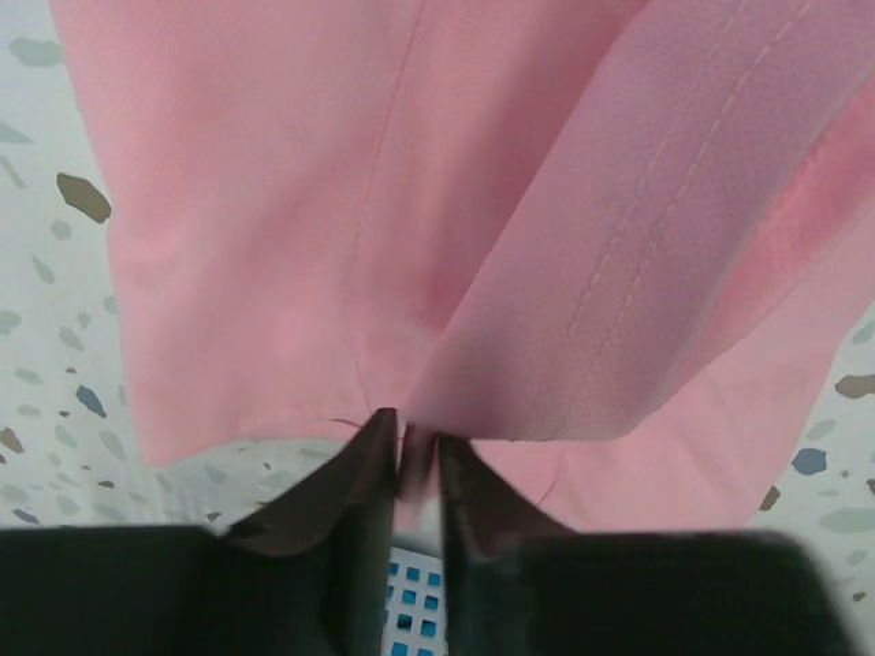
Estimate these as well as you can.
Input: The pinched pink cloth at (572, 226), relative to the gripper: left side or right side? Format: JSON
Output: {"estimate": "right"}
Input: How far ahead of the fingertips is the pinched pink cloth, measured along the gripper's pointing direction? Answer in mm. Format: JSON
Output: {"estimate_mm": 17}
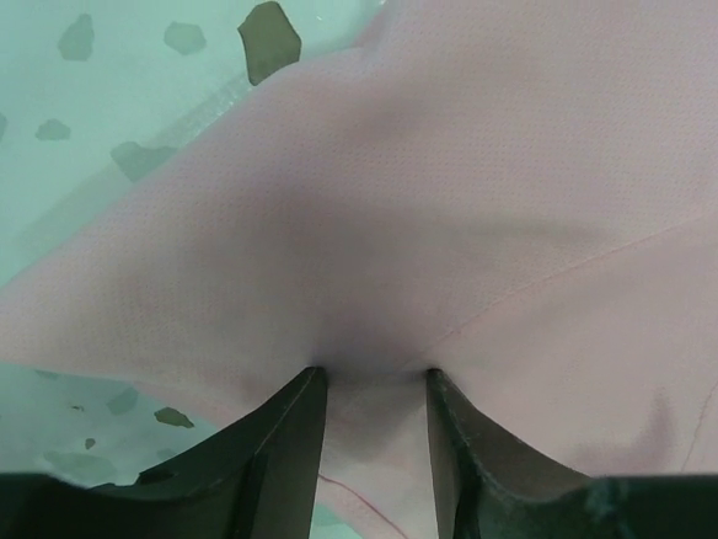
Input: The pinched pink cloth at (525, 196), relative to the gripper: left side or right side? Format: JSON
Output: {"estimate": "right"}
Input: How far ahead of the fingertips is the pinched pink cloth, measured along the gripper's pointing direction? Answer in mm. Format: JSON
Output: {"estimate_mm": 25}
